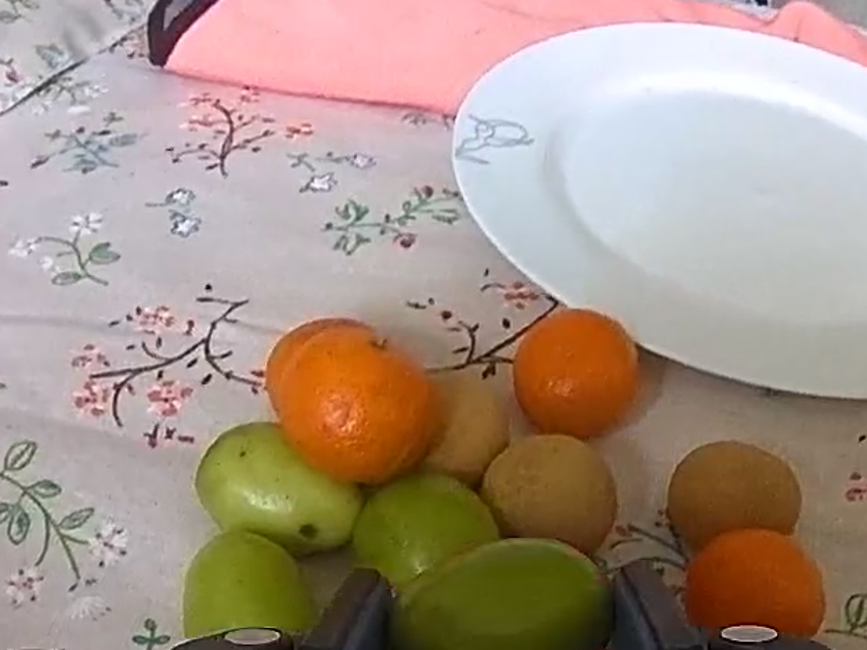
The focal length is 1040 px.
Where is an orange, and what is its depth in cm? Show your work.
Pixel: (573, 357)
Edge pixels: (513, 374), (638, 374)
Size in the image = 638 − 513 = 125 px
Actual size ≈ 3.0 cm
Depth = focal length × actual size / size in the image = 1040 × 3.0 / 125 = 25.0 cm
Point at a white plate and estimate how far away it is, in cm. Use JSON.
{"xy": [772, 215], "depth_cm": 32.9}
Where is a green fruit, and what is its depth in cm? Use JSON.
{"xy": [495, 632], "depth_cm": 13.3}
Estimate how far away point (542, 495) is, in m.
0.217
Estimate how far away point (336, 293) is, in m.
0.288
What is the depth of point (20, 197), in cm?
31.4
